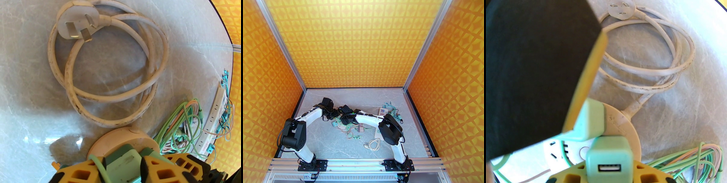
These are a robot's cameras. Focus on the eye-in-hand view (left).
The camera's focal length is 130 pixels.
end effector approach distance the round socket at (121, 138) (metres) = 0.038
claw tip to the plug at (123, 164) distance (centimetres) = 2.2
